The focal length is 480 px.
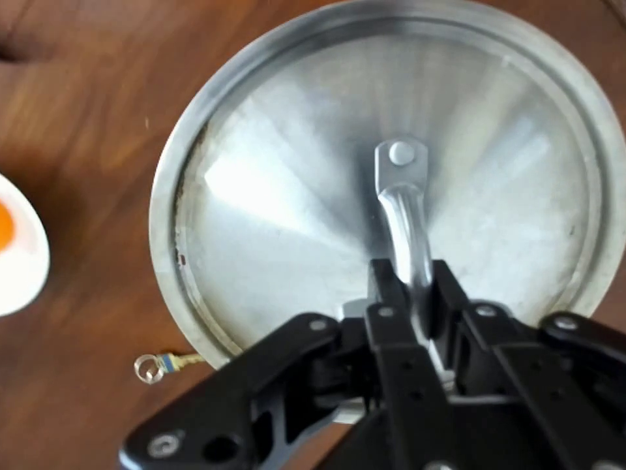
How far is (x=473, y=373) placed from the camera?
0.119 metres

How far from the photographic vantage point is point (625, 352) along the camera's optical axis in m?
0.106

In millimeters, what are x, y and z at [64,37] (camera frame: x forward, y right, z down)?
(365, -187, -149)

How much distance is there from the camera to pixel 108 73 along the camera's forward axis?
373mm

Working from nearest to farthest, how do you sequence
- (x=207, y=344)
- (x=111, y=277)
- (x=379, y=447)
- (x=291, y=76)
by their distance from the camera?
(x=379, y=447), (x=291, y=76), (x=207, y=344), (x=111, y=277)

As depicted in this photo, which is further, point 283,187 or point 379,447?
point 283,187

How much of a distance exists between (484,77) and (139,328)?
38.8 centimetres

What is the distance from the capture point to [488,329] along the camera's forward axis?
0.386 feet

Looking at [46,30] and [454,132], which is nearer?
[454,132]

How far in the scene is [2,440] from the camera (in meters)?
0.503

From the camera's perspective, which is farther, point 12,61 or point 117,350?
point 117,350

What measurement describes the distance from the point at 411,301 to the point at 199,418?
81 millimetres

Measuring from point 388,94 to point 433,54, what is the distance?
2.0 cm

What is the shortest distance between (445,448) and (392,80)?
12.7 cm

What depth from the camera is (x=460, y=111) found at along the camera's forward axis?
0.167m

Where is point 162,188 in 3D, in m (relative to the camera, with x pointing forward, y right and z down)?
(0.180, -0.056, -0.017)

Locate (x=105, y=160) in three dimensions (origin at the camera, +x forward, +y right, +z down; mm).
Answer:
(397, -170, -61)

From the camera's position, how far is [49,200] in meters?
0.409

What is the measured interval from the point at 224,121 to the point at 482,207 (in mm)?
99

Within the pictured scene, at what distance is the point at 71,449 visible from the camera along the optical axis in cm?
50.4

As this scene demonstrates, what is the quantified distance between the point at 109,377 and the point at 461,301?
1.413 ft

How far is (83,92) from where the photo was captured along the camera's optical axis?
0.379 m

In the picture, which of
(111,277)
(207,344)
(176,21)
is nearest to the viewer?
(207,344)
